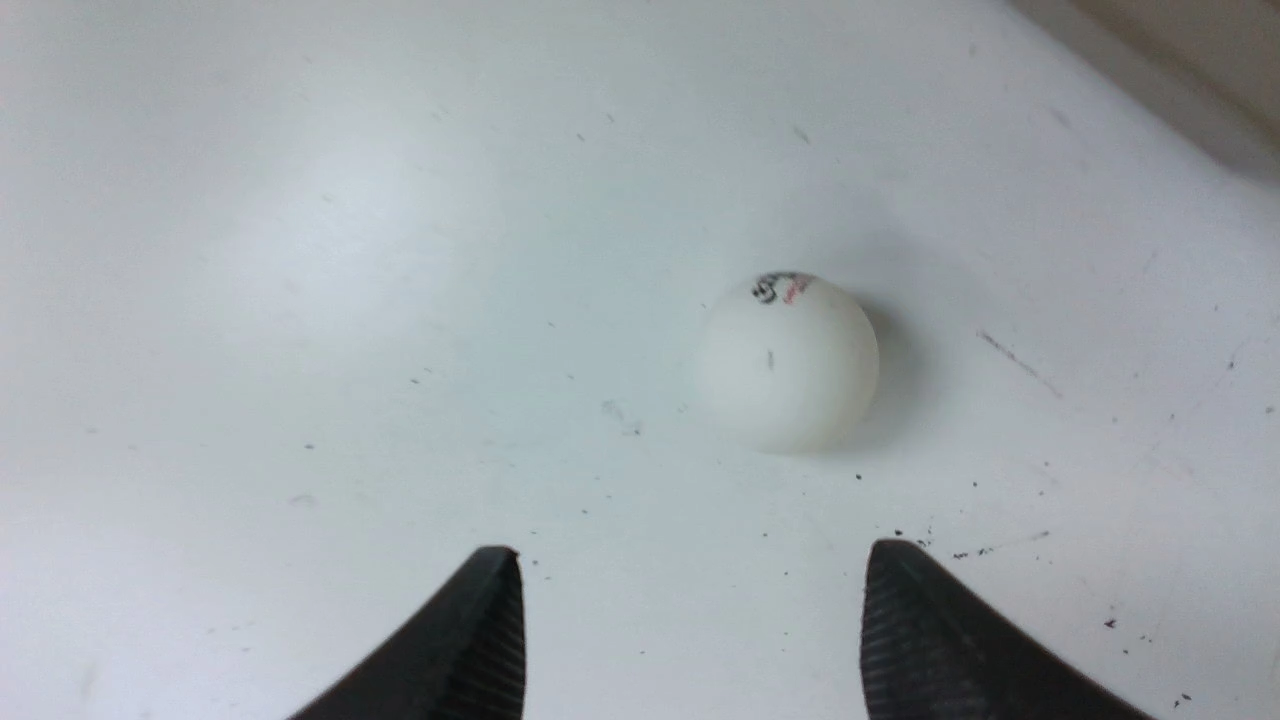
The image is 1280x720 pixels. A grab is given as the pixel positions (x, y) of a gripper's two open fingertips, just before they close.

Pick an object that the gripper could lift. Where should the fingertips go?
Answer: [[766, 231], [802, 497]]

